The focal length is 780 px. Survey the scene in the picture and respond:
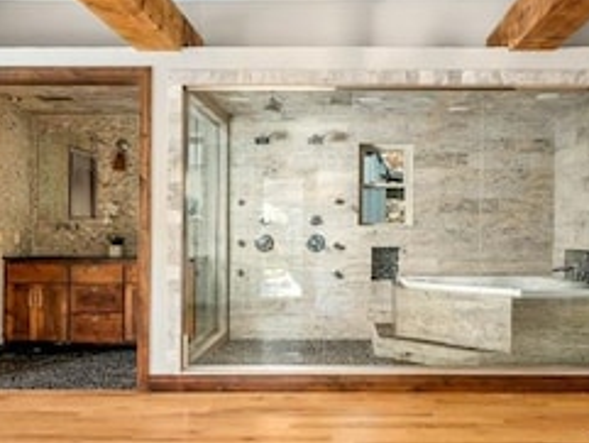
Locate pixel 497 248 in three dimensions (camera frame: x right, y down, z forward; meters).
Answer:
(1.86, 0.24, 7.01)

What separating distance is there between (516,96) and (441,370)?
6.98ft

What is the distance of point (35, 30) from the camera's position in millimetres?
5821

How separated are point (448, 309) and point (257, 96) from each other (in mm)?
2171

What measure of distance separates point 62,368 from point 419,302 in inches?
111

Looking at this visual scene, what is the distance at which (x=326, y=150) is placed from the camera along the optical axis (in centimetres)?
709

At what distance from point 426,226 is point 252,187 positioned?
1.63m

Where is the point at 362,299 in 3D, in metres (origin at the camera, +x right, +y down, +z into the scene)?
(0.63, 0.69, 7.05)

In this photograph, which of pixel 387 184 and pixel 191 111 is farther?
pixel 387 184

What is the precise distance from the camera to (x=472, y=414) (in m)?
4.62

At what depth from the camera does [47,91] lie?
22.0 feet

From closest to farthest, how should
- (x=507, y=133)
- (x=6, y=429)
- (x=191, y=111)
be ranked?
1. (x=6, y=429)
2. (x=191, y=111)
3. (x=507, y=133)

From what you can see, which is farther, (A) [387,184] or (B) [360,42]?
(A) [387,184]

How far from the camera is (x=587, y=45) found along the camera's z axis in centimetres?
530

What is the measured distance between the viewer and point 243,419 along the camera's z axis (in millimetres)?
4616

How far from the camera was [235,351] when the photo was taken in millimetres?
6078

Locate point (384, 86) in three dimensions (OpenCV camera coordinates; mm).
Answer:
(622, -914, 5208)

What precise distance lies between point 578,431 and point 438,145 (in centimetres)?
336

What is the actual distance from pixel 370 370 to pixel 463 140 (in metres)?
2.61

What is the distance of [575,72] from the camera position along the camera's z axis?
16.5 feet

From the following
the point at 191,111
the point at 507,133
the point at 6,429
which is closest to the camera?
the point at 6,429

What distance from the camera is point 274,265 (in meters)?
7.22

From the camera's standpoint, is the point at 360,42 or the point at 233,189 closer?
the point at 360,42
